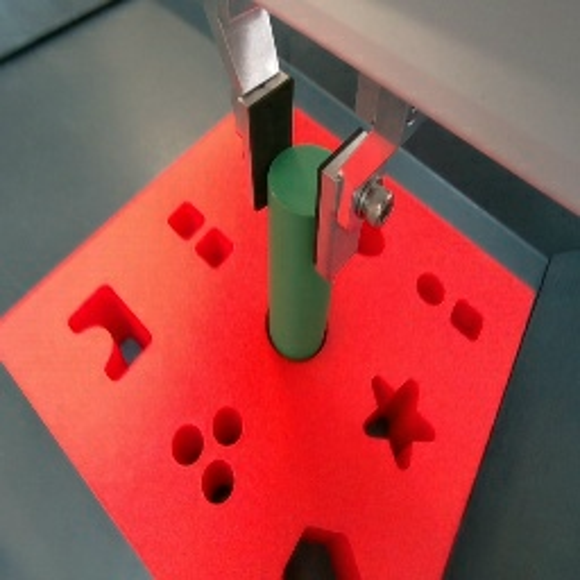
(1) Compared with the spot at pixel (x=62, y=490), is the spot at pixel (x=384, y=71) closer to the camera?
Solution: Yes.
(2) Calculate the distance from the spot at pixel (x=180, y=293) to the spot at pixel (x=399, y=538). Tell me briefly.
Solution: Straight line: 5.8 inches.
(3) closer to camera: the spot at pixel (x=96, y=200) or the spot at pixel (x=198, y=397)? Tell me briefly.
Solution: The closer one is the spot at pixel (x=198, y=397).
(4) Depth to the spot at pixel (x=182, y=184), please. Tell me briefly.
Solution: 9.3 inches or so.
